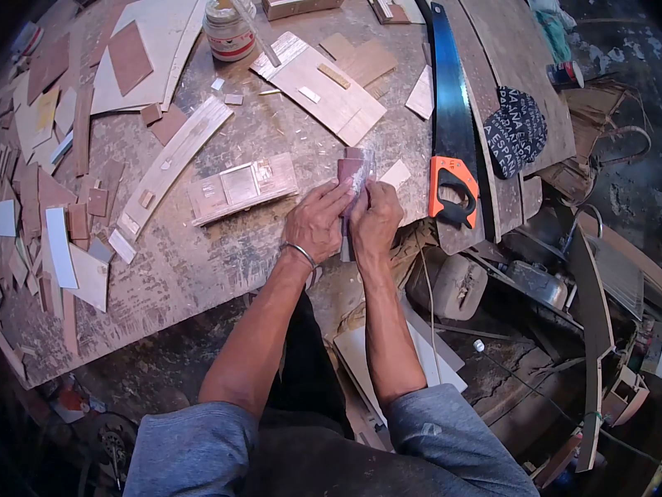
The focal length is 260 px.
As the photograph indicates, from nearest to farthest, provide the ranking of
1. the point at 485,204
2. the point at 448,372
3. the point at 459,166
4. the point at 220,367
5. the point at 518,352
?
the point at 220,367 → the point at 459,166 → the point at 485,204 → the point at 448,372 → the point at 518,352

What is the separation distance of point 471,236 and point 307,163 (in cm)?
41.3

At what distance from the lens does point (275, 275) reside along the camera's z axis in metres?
0.372

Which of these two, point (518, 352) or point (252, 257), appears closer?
point (252, 257)

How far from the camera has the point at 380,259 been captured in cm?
37.6

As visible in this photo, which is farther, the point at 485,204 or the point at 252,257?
the point at 485,204

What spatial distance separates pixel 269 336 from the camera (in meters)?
0.285

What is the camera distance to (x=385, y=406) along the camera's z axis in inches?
12.84

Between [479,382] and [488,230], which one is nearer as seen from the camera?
[488,230]

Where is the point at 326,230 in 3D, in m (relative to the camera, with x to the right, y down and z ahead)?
(-0.006, -0.026, 0.381)

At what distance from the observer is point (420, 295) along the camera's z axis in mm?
1203

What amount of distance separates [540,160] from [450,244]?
18.26 inches

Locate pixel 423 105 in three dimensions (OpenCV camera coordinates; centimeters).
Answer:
(17.9, -28.4, 42.2)

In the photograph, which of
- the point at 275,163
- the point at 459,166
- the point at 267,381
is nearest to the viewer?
the point at 267,381

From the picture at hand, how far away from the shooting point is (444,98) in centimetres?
40.8

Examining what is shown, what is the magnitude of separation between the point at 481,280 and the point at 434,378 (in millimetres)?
501

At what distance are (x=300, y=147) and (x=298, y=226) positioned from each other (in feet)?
0.443

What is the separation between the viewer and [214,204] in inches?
14.72

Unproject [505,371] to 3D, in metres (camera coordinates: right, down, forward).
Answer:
(0.853, 0.599, 0.925)

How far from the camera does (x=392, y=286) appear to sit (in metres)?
0.374

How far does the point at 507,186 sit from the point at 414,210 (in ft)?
0.951

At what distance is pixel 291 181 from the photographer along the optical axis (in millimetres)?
397

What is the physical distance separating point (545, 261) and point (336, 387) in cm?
113.1
